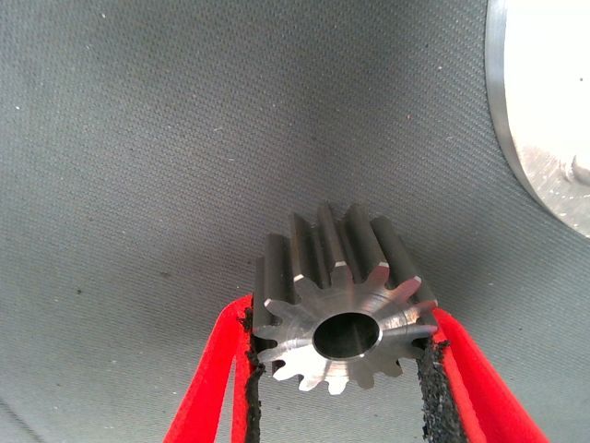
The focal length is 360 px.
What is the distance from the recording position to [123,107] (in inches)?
2.93

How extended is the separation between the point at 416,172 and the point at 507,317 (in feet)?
0.224

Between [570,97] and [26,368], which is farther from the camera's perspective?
[26,368]

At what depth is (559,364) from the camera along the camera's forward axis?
0.137 meters

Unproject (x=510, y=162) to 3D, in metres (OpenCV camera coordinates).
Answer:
(0.051, -0.015, 0.087)

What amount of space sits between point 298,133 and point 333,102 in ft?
0.033

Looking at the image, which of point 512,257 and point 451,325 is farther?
point 512,257

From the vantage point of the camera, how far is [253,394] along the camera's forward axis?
0.242 ft

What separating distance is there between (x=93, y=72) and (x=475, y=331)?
5.20 inches

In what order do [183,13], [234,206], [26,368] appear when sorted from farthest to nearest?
[26,368] → [234,206] → [183,13]

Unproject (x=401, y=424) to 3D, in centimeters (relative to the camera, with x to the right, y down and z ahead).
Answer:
(4.2, 8.3, 14.8)

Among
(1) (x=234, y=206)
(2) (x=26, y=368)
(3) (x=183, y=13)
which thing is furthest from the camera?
(2) (x=26, y=368)

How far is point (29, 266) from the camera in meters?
0.092

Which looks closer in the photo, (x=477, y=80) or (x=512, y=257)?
(x=477, y=80)

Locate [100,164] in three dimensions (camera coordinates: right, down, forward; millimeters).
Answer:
(-45, -14, 80)

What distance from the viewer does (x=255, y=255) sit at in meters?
0.097

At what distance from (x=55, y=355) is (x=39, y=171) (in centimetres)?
6.2

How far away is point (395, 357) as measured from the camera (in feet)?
0.277

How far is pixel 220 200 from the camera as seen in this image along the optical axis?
0.288 feet

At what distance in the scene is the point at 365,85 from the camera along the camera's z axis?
0.077m

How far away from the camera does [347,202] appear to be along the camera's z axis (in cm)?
9.1
